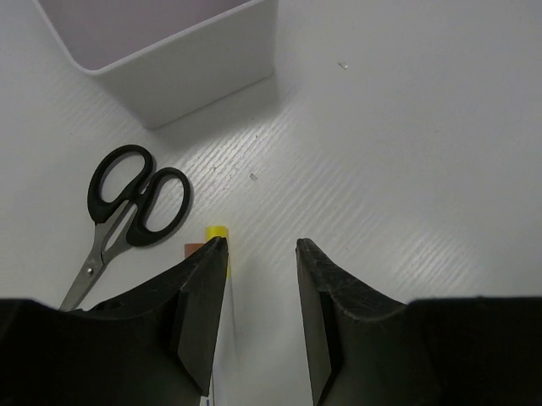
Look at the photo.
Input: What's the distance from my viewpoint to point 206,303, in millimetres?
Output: 104 millimetres
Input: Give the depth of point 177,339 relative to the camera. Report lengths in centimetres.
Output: 7.5 centimetres
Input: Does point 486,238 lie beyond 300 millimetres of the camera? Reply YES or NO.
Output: NO
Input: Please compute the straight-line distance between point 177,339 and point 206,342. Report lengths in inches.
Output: 1.3 inches
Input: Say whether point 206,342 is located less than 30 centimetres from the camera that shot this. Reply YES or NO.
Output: YES
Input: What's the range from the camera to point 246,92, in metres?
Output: 0.209 metres
